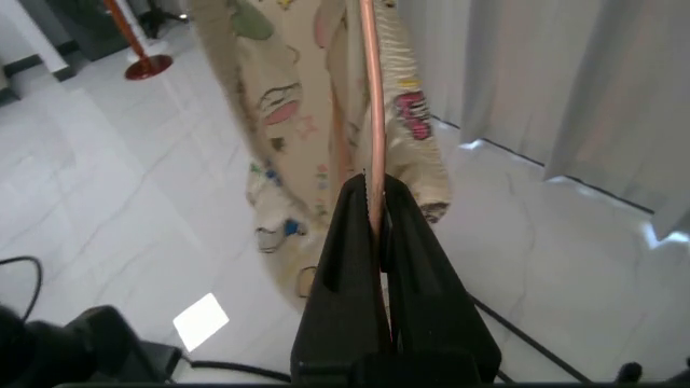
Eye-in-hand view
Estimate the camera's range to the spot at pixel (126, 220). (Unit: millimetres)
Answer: ~1613 millimetres
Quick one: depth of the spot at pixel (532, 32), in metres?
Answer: ~1.149 metres
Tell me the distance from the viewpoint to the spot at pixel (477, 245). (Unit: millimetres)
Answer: ~1283 millimetres
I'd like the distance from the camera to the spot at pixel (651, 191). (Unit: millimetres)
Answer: ~1175 millimetres
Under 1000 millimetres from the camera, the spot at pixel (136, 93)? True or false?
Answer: false
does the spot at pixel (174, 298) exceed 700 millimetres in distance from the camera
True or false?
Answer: true
